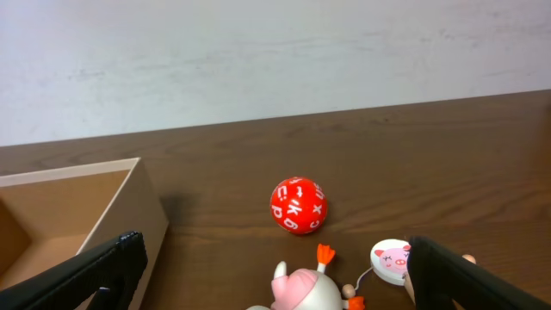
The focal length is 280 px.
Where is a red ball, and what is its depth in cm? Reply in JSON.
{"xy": [299, 201], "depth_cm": 28.4}
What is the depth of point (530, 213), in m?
0.303
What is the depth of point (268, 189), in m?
0.399
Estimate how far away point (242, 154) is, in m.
0.494
